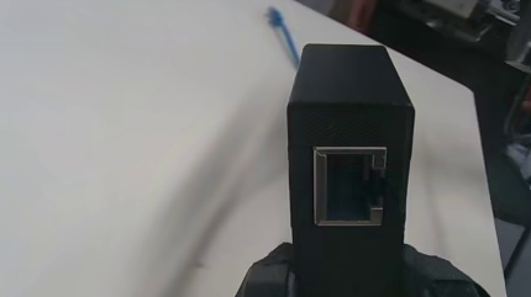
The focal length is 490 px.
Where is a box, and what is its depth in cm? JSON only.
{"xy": [347, 232], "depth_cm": 8.4}
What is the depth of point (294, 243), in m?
0.086
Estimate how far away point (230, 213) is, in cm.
26.4
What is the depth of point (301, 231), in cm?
8.5
